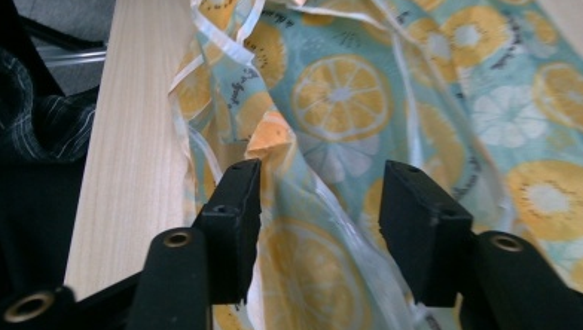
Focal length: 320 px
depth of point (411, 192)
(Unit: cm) about 8.2 centimeters
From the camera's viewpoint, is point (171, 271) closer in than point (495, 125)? yes
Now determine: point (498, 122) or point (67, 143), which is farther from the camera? point (67, 143)
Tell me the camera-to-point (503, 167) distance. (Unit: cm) about 19.2 centimeters
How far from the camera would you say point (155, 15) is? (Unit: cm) about 27.9 centimeters
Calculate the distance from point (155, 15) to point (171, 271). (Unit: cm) about 28.5 centimeters
